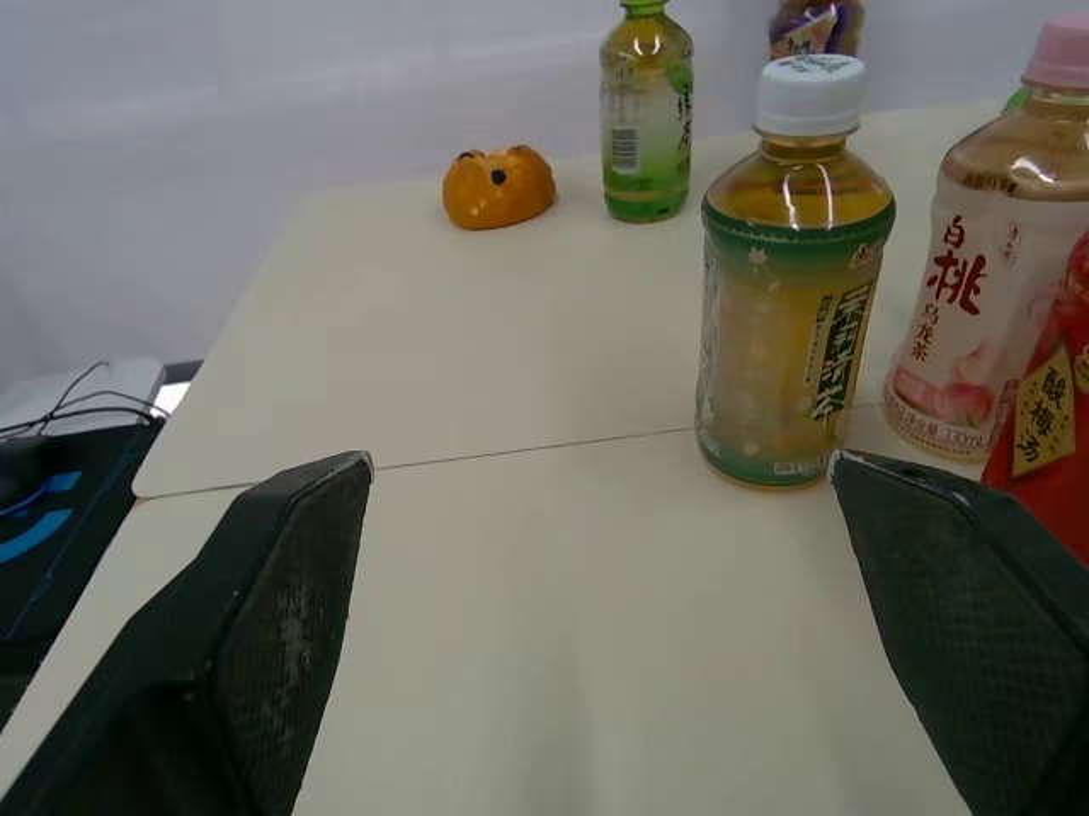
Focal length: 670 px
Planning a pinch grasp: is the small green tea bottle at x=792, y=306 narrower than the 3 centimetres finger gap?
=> Nope.
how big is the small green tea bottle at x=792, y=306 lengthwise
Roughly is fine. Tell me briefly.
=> Around 15 centimetres long.
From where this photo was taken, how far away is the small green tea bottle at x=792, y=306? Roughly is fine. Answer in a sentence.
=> The depth is 21 centimetres.
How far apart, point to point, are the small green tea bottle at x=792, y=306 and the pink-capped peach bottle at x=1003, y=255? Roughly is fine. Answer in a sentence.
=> It comes to 8 centimetres.
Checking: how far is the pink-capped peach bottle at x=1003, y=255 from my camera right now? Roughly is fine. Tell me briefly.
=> Approximately 22 centimetres.
